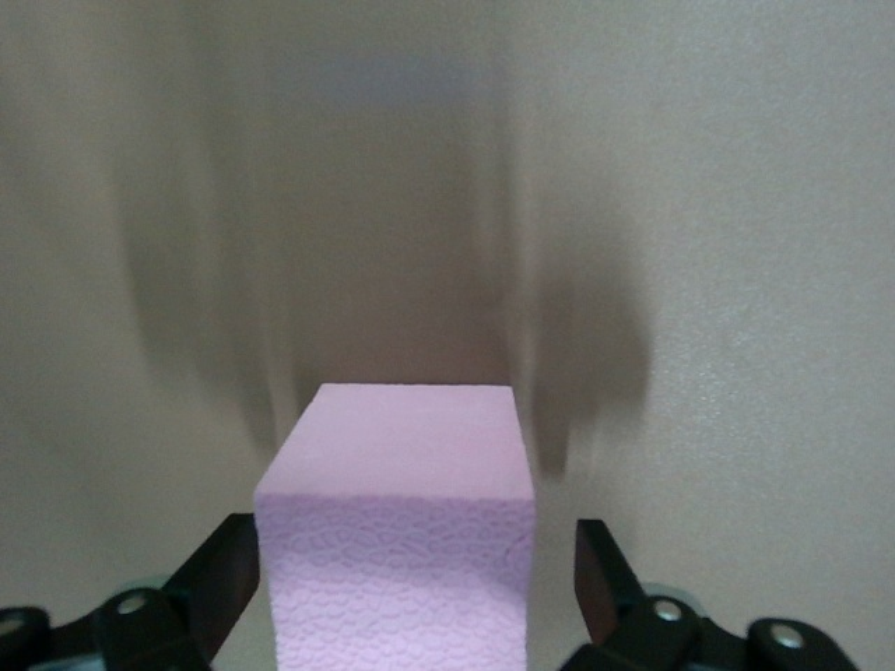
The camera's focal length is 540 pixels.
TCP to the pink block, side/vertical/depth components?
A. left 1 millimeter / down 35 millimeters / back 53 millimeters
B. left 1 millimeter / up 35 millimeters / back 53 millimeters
B

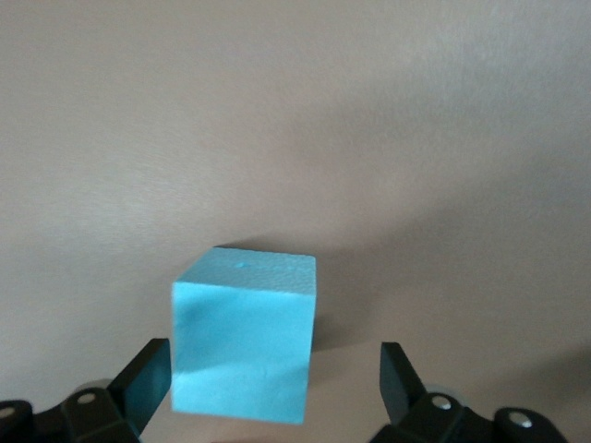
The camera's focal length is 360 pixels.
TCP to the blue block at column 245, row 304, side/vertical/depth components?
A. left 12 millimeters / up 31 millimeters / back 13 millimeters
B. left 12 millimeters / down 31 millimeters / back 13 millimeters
A

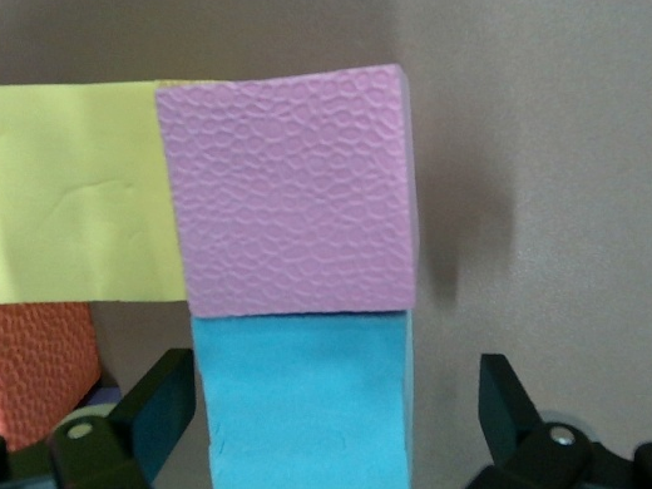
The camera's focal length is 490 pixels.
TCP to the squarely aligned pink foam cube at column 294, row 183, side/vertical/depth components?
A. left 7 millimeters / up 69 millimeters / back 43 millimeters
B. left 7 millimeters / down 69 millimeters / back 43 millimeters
A

